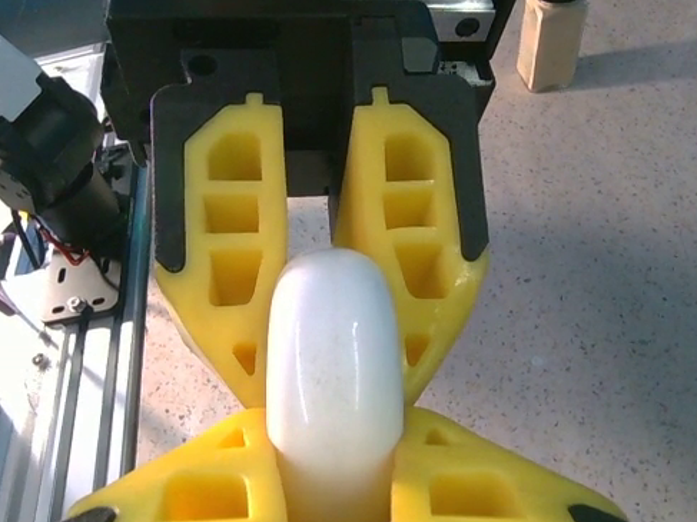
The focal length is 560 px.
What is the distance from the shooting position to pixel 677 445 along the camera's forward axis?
344 mm

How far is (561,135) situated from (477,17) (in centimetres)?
39.6

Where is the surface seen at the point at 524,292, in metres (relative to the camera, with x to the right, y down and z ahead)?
(0.128, 0.023, 0.414)

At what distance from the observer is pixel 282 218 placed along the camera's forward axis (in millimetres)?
107

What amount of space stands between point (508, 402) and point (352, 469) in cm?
32.1

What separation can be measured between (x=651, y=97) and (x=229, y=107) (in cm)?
50.8

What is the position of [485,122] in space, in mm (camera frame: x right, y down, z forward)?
(127, -129, 517)

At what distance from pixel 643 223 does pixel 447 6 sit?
14.33 inches

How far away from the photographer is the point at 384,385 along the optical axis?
0.078 metres

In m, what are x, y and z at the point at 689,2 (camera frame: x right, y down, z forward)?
(0.352, -0.268, 0.573)

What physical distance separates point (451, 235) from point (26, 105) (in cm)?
37.9

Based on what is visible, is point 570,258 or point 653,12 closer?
point 570,258

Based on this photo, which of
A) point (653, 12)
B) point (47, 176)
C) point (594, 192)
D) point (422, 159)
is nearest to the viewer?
point (422, 159)

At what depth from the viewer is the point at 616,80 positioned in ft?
1.719

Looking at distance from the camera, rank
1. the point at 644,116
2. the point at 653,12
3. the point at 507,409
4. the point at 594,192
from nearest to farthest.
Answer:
the point at 507,409, the point at 594,192, the point at 644,116, the point at 653,12

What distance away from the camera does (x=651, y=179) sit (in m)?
0.455

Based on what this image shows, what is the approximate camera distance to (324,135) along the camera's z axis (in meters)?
0.149

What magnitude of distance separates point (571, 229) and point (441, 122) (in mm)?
358

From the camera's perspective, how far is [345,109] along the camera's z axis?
131 mm

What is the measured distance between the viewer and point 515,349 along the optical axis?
39.1 centimetres

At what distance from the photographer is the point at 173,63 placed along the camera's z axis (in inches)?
4.86

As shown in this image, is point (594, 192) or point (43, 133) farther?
point (594, 192)

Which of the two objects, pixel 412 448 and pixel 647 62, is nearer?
pixel 412 448
